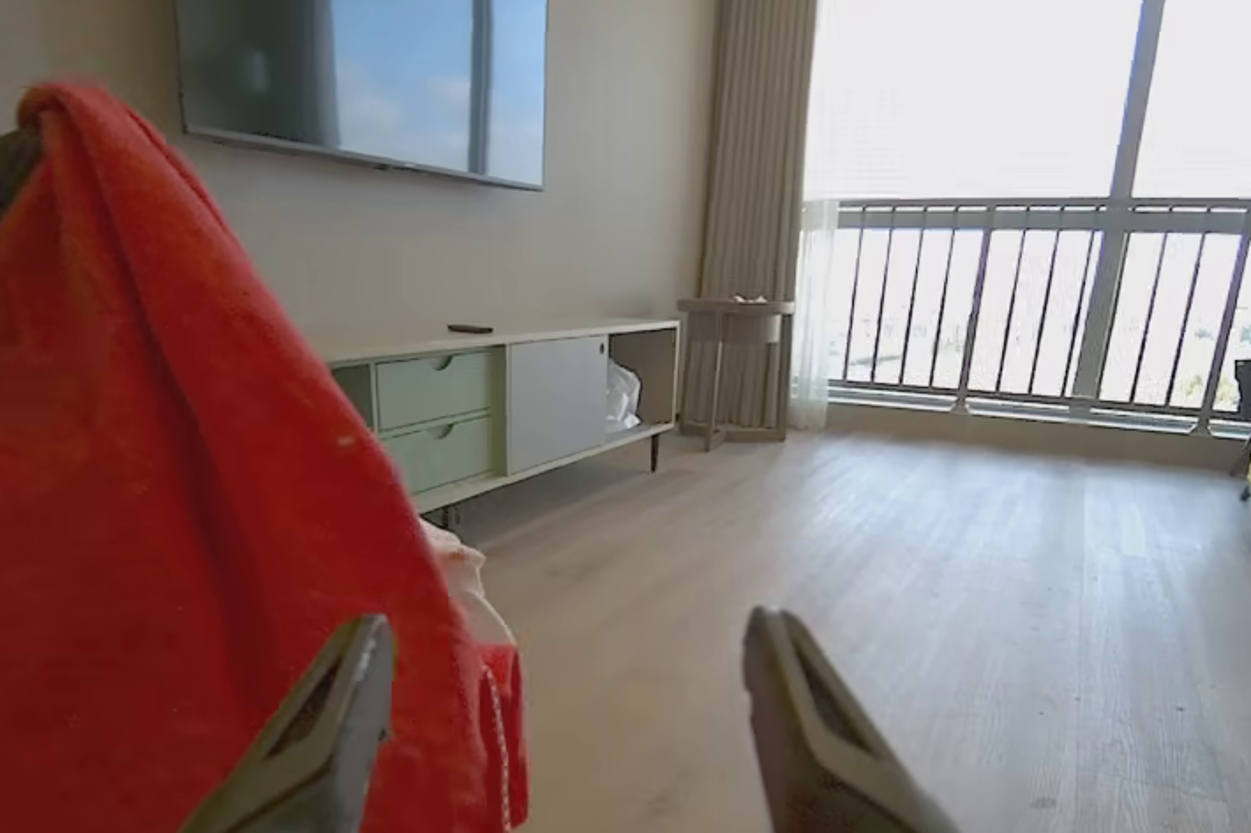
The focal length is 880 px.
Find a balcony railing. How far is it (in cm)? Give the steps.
Position in the image: (1082, 306)
Opposite edges: (1115, 209), (1115, 413)
Span in pixels = 413 - 209 = 204 px
Real span: about 68.1 cm
Distance from the camera = focal length * real span / span in pixels = 880 * 68.1 / 204 = 293.8 cm
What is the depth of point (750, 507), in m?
2.328
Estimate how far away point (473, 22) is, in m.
2.087
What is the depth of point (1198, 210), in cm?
273.1
